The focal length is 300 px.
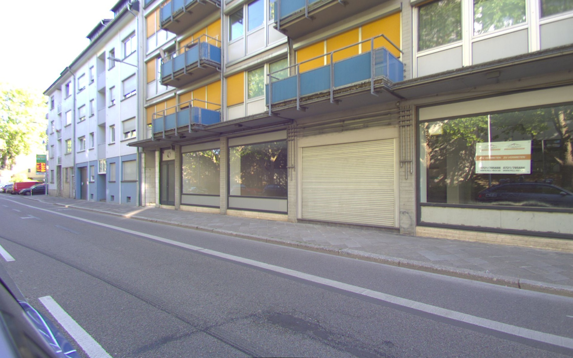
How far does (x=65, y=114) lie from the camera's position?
31.5m

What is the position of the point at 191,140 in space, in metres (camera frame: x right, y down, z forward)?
(-4.44, -1.77, 14.64)

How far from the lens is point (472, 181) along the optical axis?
1363 centimetres

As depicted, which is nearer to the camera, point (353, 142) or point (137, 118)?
point (353, 142)

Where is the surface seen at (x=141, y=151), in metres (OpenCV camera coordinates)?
(-8.77, -1.62, 18.62)

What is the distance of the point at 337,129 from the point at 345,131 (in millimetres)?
257

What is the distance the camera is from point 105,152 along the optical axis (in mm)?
23075

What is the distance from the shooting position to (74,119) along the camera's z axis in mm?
28931

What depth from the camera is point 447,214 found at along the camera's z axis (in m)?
7.34

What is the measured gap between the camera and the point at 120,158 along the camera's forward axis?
69.2ft

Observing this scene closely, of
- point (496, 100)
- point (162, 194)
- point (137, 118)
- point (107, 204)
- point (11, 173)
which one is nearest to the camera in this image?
point (496, 100)

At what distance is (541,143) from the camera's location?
12.2 meters

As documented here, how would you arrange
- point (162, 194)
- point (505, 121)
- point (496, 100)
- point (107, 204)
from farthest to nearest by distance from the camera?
point (107, 204)
point (162, 194)
point (505, 121)
point (496, 100)

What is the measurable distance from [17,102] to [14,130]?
835 cm

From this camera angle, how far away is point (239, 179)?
13601mm

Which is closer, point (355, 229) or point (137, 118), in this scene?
point (355, 229)

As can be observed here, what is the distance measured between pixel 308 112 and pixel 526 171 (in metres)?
5.65

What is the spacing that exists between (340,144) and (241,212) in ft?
17.3

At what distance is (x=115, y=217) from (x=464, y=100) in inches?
621

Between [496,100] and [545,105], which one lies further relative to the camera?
[496,100]

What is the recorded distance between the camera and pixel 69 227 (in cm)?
1115

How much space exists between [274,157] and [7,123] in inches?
3348

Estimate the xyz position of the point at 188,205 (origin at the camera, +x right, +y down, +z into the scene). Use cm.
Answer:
(-478, 136, 1525)
